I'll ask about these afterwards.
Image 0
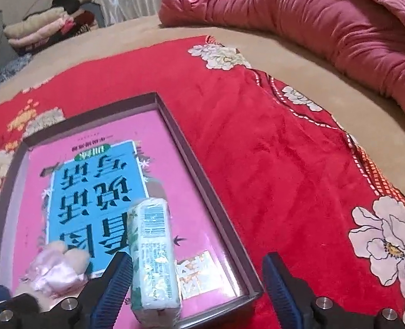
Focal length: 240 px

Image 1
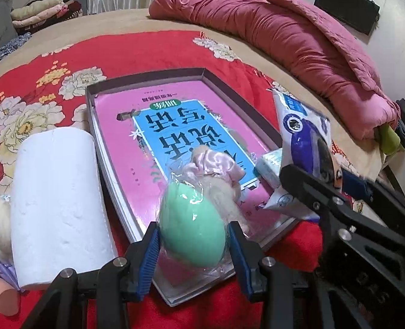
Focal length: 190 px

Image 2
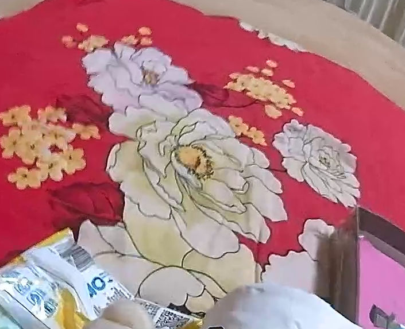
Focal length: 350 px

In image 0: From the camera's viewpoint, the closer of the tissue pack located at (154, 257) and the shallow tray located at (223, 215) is the tissue pack.
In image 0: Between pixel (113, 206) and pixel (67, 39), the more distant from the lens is pixel (67, 39).
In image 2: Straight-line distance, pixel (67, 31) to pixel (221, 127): 249 mm.
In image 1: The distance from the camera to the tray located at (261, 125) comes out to 271 mm.
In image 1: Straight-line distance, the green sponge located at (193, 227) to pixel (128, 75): 273 mm.
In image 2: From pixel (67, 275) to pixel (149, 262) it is 59 mm.
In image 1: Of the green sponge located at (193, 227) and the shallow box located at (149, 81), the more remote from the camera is the shallow box.
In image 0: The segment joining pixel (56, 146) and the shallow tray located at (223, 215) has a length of 270 mm.
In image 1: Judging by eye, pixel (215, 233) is 98 mm from the camera.
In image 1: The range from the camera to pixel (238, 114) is 299 mm.
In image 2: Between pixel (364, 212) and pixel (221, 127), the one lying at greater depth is pixel (221, 127).
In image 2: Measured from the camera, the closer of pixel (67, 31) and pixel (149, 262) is pixel (149, 262).
